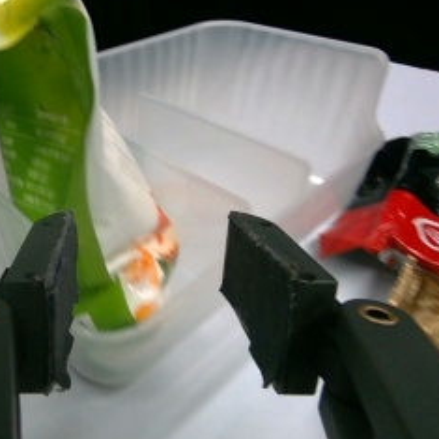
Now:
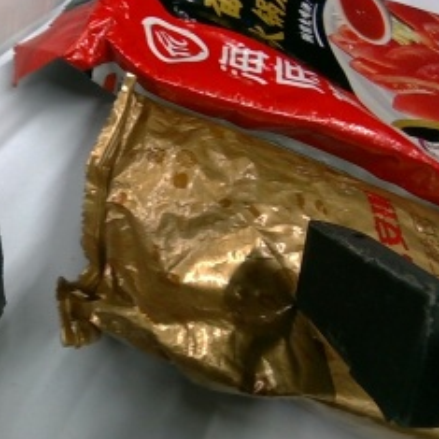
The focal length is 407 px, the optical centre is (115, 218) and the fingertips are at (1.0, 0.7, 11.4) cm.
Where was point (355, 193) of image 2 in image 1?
out of view
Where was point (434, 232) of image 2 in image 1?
out of view
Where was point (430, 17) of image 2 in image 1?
out of view
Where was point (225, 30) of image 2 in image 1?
out of view
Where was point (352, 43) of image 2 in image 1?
out of view
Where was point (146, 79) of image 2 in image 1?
[421, 261]
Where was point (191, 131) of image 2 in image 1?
out of view
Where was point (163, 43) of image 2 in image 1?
[432, 237]
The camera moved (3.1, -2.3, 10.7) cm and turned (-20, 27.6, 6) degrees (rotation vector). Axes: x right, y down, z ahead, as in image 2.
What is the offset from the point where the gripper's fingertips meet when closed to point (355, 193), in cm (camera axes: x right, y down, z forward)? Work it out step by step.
Same point in image 1: out of view, so can't triangulate
Depth by eye ≈ 12.3 cm
Right of the camera = (x - centre x) · depth / focal length = (355 - 115) · 12.3 / 407 = 7.3 cm
Down from the camera = (y - centre y) · depth / focal length = (193 - 218) · 12.3 / 407 = -0.8 cm
Offset = (right, down, depth) - fingertips = (7.3, -0.8, 12.3) - (1.0, 0.7, 11.4) = (6.3, -1.5, 0.9) cm
Between the fingers? no
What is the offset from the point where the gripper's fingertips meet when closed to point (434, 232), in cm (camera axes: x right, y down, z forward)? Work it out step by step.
Same point in image 1: out of view, so can't triangulate
Depth by eye ≈ 12.2 cm
Right of the camera = (x - centre x) · depth / focal length = (434 - 115) · 12.2 / 407 = 9.6 cm
Down from the camera = (y - centre y) · depth / focal length = (232 - 218) · 12.2 / 407 = 0.4 cm
Offset = (right, down, depth) - fingertips = (9.6, 0.4, 12.2) - (1.0, 0.7, 11.4) = (8.6, -0.3, 0.8) cm
Between the fingers? no
